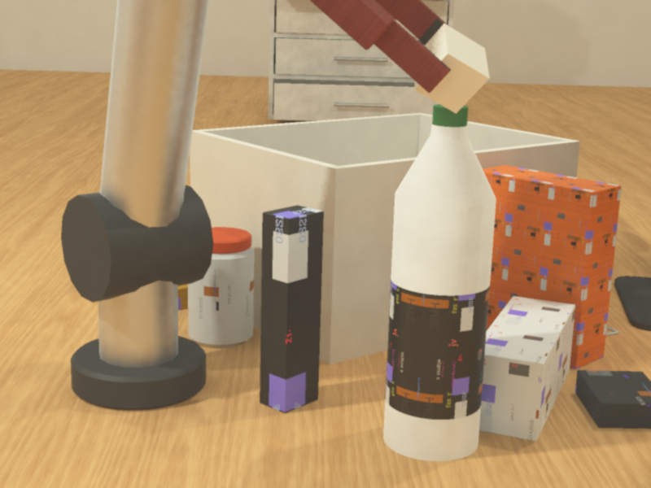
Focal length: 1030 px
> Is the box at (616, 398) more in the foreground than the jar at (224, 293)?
yes
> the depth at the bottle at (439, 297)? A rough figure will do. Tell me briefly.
876 millimeters, roughly.
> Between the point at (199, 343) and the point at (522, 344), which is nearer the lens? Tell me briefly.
I'd say the point at (522, 344).
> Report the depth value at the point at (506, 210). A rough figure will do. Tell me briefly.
The camera is 1172 millimeters from the point at (506, 210).
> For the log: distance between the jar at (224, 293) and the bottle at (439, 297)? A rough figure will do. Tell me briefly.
Estimated: 348 millimeters.
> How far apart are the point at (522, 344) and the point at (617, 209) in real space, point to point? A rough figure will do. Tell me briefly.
It comes to 240 millimeters.
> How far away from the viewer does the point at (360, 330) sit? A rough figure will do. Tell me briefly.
Estimated at 1151 millimeters.
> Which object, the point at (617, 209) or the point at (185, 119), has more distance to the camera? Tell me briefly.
Looks like the point at (617, 209).
